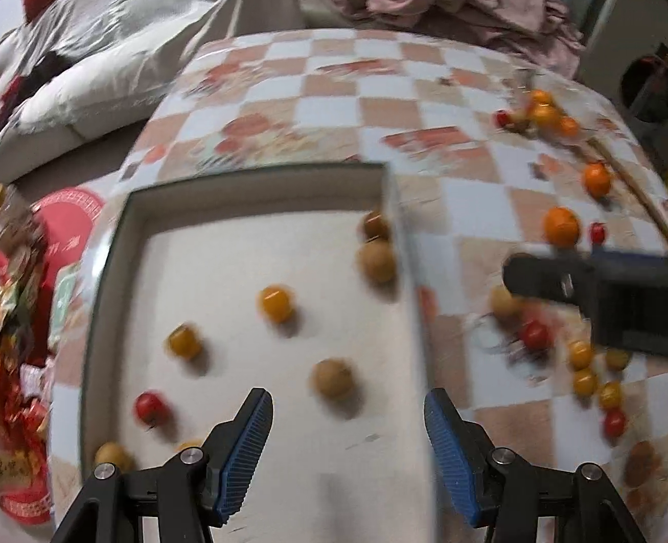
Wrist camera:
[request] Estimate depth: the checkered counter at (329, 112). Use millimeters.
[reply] Approximately 301 millimetres.
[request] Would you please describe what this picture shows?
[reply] A black two-fingered gripper is held over a white tray with small round fruits in it, on a table with a checkered covering where more fruits are scattered.
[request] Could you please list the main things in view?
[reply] In view are a white tray, small red, yellow and brown round fruits, orange fruits, a checkered tablecloth and black gripper fingers.
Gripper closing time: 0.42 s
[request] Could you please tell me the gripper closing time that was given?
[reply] It is 0.42 s.
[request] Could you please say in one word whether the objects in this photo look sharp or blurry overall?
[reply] Blurry
